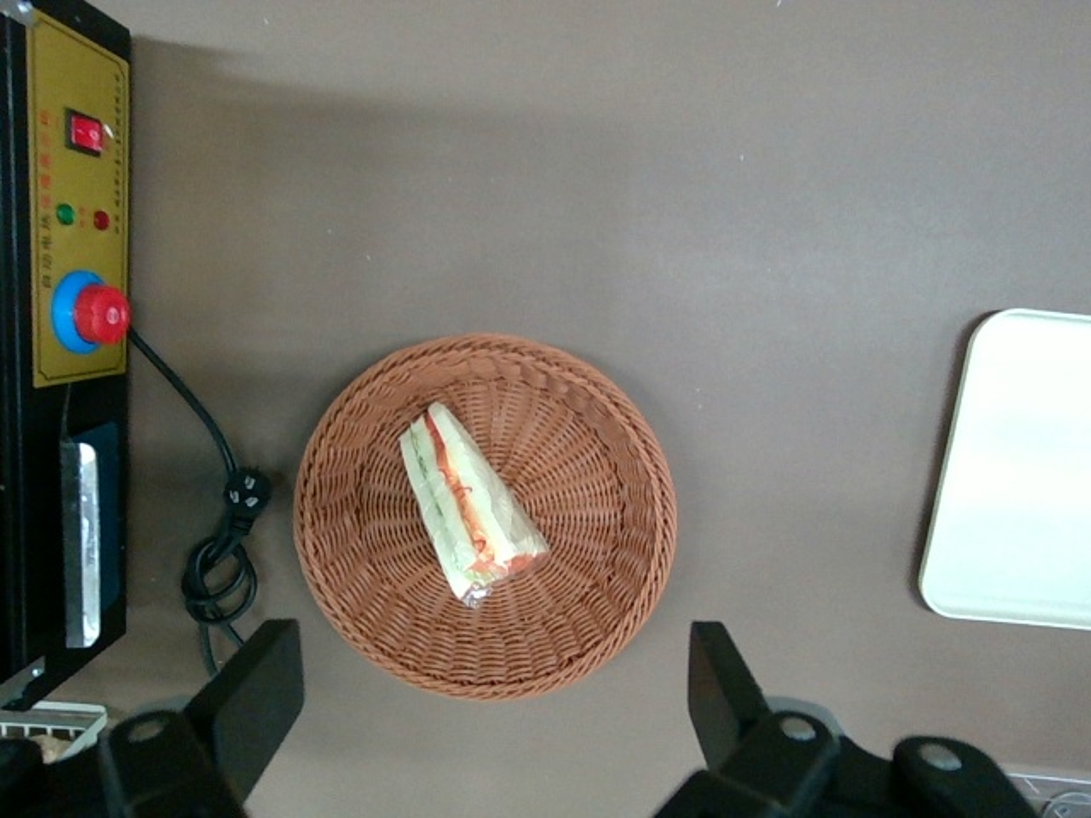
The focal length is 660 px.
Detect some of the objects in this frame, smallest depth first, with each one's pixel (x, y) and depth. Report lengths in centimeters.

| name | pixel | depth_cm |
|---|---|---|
| black yellow control box | [65, 130] | 43.3 |
| wrapped sandwich | [479, 532] | 45.2 |
| black power cord | [246, 491] | 53.7 |
| brown wicker basket | [583, 460] | 54.6 |
| white tray | [1010, 539] | 56.5 |
| white plastic crate | [79, 726] | 58.3 |

